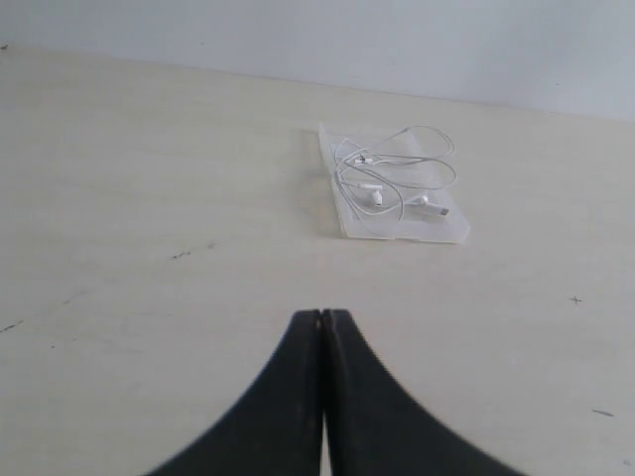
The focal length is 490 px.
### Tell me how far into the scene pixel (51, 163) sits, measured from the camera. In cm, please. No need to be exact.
43 centimeters.

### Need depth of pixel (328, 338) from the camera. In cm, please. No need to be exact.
10 centimeters.

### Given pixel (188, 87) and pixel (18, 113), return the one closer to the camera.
Pixel (18, 113).

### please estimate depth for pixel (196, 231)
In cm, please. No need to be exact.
39 centimeters.

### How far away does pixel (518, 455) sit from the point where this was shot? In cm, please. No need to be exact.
29 centimeters.

